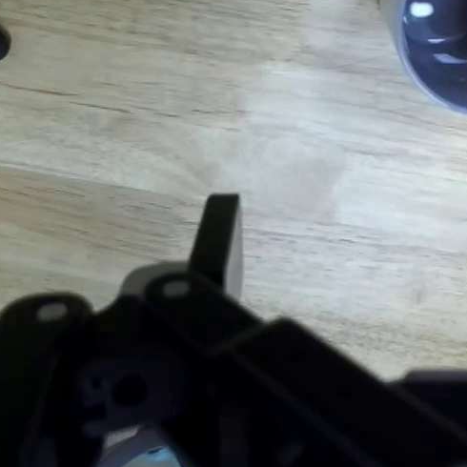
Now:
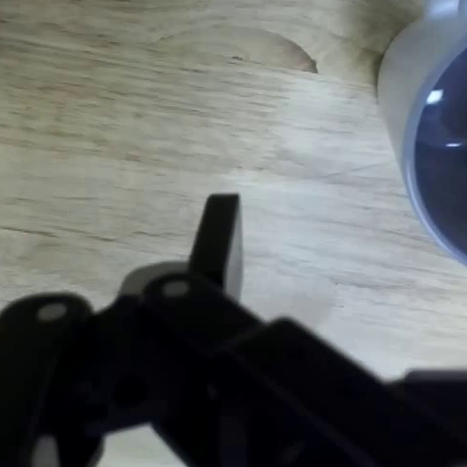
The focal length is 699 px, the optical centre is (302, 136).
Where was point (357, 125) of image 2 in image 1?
[363, 26]
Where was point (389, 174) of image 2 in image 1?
[388, 65]
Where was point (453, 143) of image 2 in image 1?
[435, 39]
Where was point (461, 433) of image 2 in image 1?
on the gripper
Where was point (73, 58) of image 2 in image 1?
out of view
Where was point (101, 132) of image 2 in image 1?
[166, 31]
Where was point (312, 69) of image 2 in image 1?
out of view
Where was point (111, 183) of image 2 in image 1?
[173, 71]
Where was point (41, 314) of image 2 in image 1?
on the gripper
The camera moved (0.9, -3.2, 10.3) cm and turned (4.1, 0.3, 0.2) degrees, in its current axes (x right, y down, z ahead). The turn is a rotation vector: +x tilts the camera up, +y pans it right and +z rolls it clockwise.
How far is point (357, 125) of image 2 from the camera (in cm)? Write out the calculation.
Match in image 1: (363, 26)
Lens distortion: small
Without the rotation = (363, 26) rotated by (-4.1, -0.3, -0.2) degrees = (359, 77)
Disparity in y = 77 - 125 = -48 px
Pixels from centre = 77 - 136 = -59 px
Depth = (focal length * move down - pixels from centre * move ahead) / disparity = (699 * (-3.2) - (-59) * 10.3) / (-48) = (-2236.8 - (-607.7)) / (-48) = -1629.1 / (-48) = 33.9 cm
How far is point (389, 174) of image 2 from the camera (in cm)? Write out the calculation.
Match in image 1: (388, 65)
Lens distortion: small
Without the rotation = (388, 65) rotated by (-4.1, -0.3, -0.2) degrees = (384, 115)
Disparity in y = 115 - 174 = -59 px
Pixels from centre = 115 - 136 = -21 px
Depth = (focal length * move down - pixels from centre * move ahead) / disparity = (699 * (-3.2) - (-21) * 10.3) / (-59) = (-2236.8 - (-216.3)) / (-59) = -2020.5 / (-59) = 34.2 cm
